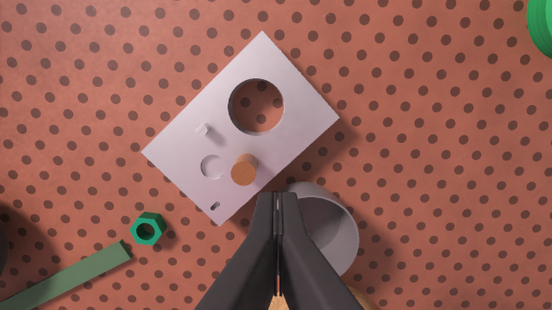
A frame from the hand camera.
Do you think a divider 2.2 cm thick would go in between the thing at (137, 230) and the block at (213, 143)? Yep.
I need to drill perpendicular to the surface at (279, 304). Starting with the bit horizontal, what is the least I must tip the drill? 4 degrees.
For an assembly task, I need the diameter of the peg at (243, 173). 1.8 cm.
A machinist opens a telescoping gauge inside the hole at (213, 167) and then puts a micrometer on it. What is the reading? 2.1 cm.
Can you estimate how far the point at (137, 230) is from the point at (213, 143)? 11.3 cm.
